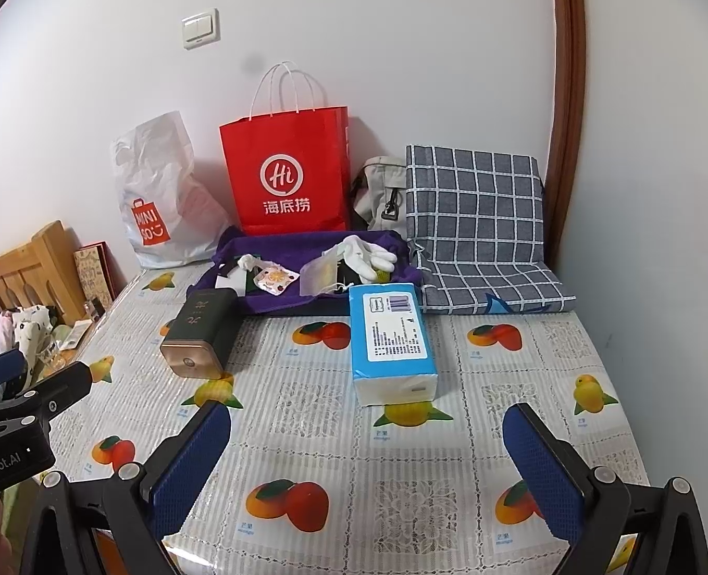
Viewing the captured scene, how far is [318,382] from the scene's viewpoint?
38.4 cm

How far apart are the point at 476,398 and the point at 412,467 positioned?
119 mm

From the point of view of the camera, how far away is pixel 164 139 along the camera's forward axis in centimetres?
46.4

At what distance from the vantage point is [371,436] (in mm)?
314

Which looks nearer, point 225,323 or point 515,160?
point 225,323

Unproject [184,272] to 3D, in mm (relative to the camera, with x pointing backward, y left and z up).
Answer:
(-615, 361, 38)

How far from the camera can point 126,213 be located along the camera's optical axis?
558mm

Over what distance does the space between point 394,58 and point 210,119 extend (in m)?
0.425

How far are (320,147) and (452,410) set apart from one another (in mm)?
481

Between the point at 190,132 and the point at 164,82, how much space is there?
0.158 m

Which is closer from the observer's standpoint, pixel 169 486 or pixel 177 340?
pixel 169 486

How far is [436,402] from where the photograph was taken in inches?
13.66

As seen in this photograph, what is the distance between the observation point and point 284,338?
1.461 feet

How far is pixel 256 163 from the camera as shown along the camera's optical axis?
1.853ft

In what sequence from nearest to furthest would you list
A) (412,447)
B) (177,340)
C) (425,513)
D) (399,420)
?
(425,513) < (412,447) < (399,420) < (177,340)

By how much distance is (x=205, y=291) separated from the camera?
1.450 ft

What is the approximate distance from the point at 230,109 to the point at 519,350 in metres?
0.734

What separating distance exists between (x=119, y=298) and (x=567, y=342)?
848mm

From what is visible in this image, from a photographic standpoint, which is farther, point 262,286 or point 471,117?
point 471,117

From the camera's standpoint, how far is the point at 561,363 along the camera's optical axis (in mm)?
371

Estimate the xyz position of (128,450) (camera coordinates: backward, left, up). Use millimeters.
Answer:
(-290, 288, -196)

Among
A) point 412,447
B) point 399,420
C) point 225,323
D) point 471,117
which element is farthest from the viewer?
point 471,117

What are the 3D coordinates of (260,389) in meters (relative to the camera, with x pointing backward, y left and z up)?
(-0.375, 0.118, -0.126)
